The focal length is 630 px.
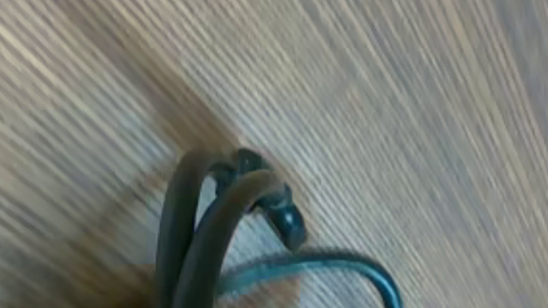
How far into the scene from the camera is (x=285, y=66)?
0.181 metres

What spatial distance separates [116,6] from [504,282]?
212 millimetres

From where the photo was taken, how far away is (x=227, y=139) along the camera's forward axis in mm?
178

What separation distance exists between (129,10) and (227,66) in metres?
0.032

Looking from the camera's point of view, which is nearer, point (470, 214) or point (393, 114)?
point (393, 114)

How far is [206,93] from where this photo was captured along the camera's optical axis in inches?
6.66

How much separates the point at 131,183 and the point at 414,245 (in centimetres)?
12.0

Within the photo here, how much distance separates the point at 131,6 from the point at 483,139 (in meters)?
0.144

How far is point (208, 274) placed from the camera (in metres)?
0.087

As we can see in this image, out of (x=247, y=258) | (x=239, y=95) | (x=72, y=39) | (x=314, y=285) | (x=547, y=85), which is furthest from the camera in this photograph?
(x=547, y=85)

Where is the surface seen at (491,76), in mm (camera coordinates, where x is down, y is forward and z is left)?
(-26, 230, -73)

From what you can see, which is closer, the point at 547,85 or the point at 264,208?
the point at 264,208

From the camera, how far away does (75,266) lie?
6.46 inches

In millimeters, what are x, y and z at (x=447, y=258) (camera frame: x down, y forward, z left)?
(42, 255, -67)

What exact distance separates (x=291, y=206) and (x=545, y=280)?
163 millimetres

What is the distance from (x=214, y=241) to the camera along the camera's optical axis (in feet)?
0.297

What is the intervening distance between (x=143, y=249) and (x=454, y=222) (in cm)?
12.8

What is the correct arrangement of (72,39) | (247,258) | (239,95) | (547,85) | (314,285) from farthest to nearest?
(547,85)
(314,285)
(247,258)
(239,95)
(72,39)

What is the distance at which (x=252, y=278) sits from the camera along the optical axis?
7.92 inches

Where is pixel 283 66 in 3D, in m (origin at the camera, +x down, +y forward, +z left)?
(-0.024, 0.180, -0.002)

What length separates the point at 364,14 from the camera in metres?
0.190

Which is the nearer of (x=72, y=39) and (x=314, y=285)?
(x=72, y=39)

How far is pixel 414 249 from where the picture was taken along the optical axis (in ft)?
0.792
